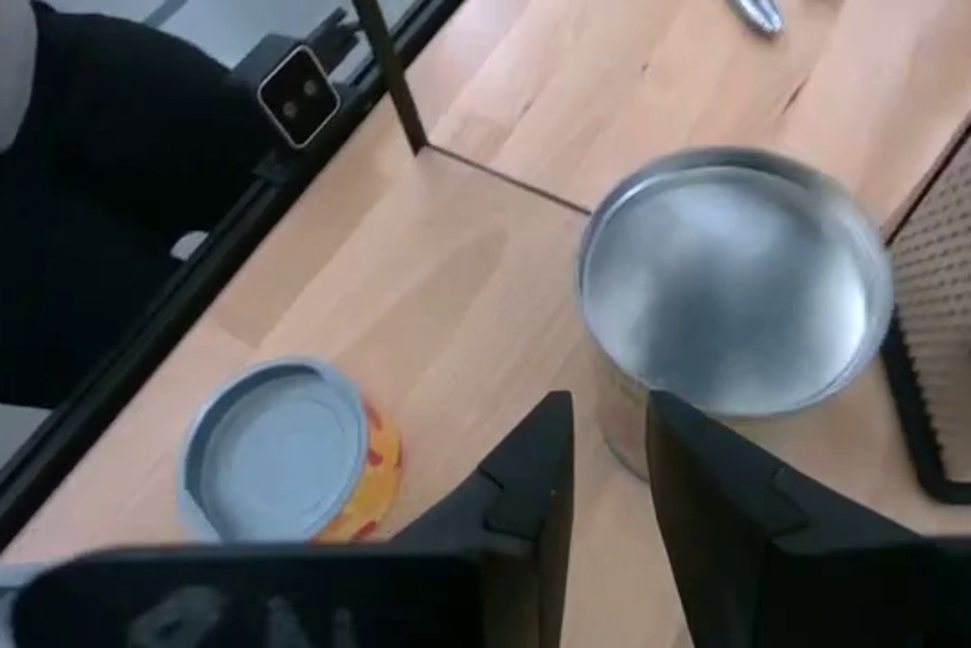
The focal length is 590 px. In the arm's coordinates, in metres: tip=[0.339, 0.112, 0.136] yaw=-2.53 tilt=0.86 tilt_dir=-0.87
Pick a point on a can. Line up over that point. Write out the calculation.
Can: at (734, 290)
Spot straight below the gripper: (628, 521)
Error right in the picture ≈ 0.025 m
Error up in the picture ≈ 0.031 m
Picture right, in the arm's axes = (cos(yaw), sin(yaw)) = (cos(-2.53), sin(-2.53)) = (-0.819, -0.574)
Picture up, in the arm's axes = (-sin(yaw), cos(yaw)) = (0.574, -0.819)
Move = error right × picture right + error up × picture up = 0.025 × (-0.819, -0.574) + 0.031 × (0.574, -0.819) = (-0.003, -0.040) m
New position = tip + move = (0.339, 0.112) + (-0.003, -0.040) = (0.336, 0.072) m
Distance to move = √((-0.003)² + (-0.040)²) = 0.040 m
Lined up before moving (within 0.02 m)? 0.040 ≥ 0.02, so no
